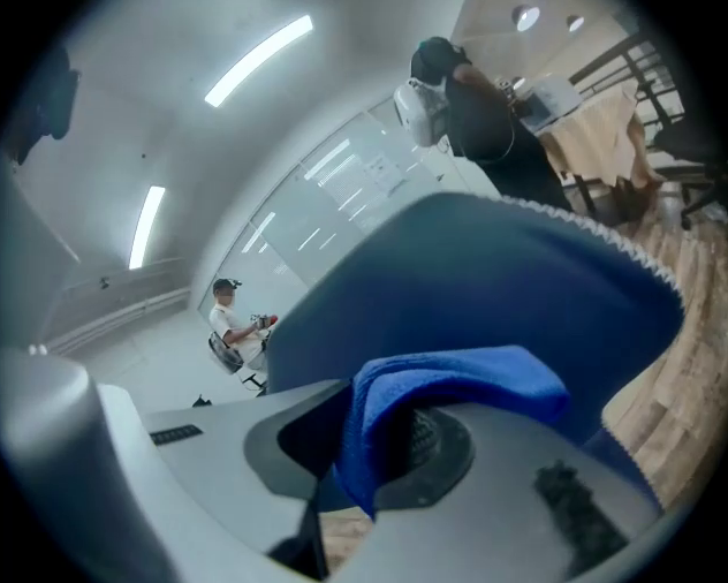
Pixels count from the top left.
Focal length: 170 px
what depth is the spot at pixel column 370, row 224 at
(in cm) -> 207 centimetres
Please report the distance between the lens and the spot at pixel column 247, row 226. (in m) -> 2.19 metres
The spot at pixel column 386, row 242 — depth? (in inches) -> 5 inches
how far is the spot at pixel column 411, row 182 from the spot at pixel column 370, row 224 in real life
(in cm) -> 75 centimetres
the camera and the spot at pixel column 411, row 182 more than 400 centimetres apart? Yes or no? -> no
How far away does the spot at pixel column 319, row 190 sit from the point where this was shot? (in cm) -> 201 centimetres
